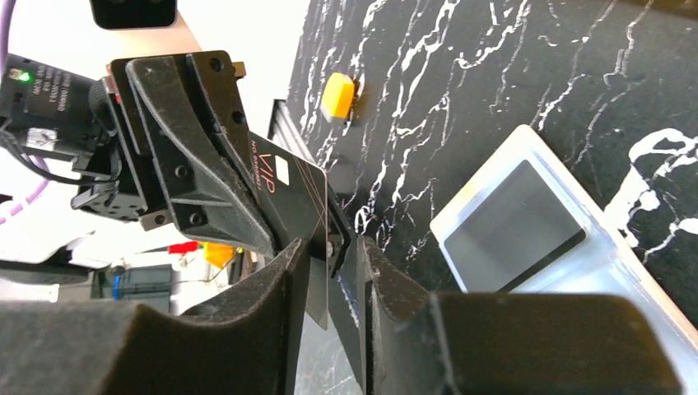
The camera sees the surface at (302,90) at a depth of 591 mm.
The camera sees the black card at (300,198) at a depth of 143 mm.
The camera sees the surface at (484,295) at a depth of 34 mm.
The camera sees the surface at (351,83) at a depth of 413 mm.
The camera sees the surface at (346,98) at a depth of 417 mm.
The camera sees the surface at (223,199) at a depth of 187 mm.
